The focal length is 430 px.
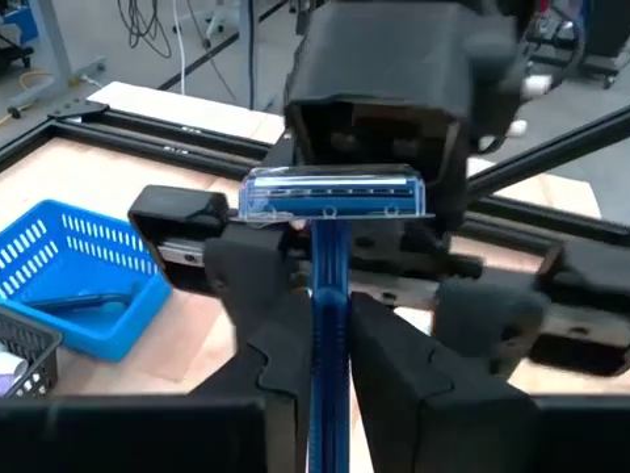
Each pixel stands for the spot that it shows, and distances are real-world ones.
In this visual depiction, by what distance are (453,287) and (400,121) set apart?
5.0 centimetres

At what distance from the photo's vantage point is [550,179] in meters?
0.596

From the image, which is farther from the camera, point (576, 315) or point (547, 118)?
point (547, 118)

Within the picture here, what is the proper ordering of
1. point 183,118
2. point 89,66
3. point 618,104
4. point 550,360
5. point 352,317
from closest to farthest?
1. point 352,317
2. point 550,360
3. point 183,118
4. point 89,66
5. point 618,104

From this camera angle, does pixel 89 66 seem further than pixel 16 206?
Yes

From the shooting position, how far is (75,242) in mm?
401

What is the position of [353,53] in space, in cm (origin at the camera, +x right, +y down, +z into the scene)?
(0.9, -4.5, 10.6)

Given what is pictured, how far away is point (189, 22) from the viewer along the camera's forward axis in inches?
131.25

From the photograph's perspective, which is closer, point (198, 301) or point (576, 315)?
point (576, 315)

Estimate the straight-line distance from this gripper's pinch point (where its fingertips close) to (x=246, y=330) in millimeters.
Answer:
45

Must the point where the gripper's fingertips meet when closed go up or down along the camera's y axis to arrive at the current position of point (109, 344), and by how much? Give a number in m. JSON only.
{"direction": "down", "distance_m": 0.061}

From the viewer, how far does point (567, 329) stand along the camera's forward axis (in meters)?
0.136

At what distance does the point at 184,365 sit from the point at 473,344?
27.1 cm

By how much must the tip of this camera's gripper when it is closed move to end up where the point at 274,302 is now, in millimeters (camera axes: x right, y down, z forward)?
(-18, 2, 30)

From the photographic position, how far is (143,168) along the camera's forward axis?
0.531 metres

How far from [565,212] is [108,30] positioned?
3515mm

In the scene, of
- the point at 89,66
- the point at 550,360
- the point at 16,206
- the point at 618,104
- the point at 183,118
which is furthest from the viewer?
the point at 618,104

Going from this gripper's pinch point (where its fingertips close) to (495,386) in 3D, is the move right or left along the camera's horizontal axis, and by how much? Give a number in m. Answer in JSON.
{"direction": "right", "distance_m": 0.022}

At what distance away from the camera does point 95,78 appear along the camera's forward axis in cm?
262.5

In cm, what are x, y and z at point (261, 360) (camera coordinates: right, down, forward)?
(-0.9, 2.0, 6.9)

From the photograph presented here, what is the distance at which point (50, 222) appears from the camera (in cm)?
38.8

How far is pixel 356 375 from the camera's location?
94 millimetres

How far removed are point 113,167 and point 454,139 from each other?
1.687 ft

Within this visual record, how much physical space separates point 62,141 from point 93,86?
7.734 ft

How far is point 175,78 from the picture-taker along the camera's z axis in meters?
2.680

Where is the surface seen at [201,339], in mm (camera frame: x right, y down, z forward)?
(-98, 88, 358)

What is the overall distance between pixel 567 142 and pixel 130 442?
443 millimetres
